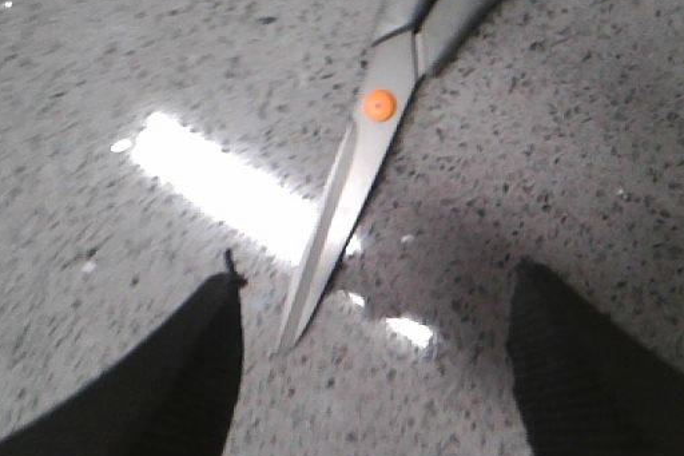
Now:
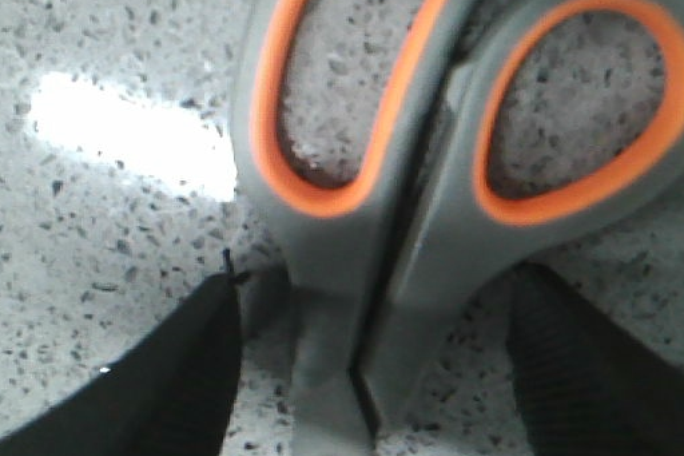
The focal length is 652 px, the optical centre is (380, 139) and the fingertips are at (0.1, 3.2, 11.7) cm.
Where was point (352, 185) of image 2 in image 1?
out of view
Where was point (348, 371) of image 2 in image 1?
[412, 25]
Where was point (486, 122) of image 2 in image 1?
out of view
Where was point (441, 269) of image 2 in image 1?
out of view
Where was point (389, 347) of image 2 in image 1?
[440, 13]
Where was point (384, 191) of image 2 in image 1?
out of view
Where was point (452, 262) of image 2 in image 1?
out of view
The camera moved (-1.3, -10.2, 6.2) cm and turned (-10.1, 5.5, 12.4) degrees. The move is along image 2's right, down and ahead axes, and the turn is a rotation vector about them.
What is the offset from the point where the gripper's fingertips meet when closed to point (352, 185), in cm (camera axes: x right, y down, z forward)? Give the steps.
Same point in image 1: out of view, so can't triangulate
Estimated depth ≈ 10.8 cm
Right of the camera = (x − centre x) × depth / focal length = (352 − 380) × 10.8 / 652 = -0.5 cm
Down from the camera = (y − centre y) × depth / focal length = (185 − 139) × 10.8 / 652 = 0.8 cm
From the fingertips = (right, down, depth) − fingertips = (-0.5, 0.8, 10.8) − (0.1, 3.2, 11.7) = (-0.6, -2.4, -0.9) cm
If I closed now, would that point be between the fingertips? no
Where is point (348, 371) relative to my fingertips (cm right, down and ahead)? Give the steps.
Same point in image 1: (412, 25)
Lens distortion: small
Corrected for the turn = (412, 25) rotated by (10.1, -5.5, -12.4) degrees = (310, -96)
Shift in y = -96 − 371 = -467 px
Pixels from centre = -96 − 139 = -235 px
Depth = (focal length × move down − pixels from centre × move ahead) / shift = (652 × (-10.2) − (-235) × 6.2) / (-467) = (-6650.4 − (-1457)) / (-467) = -5193.4 / (-467) = 11.1 cm
Right of the camera = (x − centre x) × depth / focal length = (348 − 380) × 11.1 / 652 = -0.5 cm
Down from the camera = (y − centre y) × depth / focal length = (371 − 139) × 11.1 / 652 = 3.9 cm
From the fingertips = (right, down, depth) − fingertips = (-0.5, 3.9, 11.1) − (0.1, 3.2, 11.7) = (-0.6, 0.7, -0.6) cm
If I closed now, would that point be between the fingertips? yes
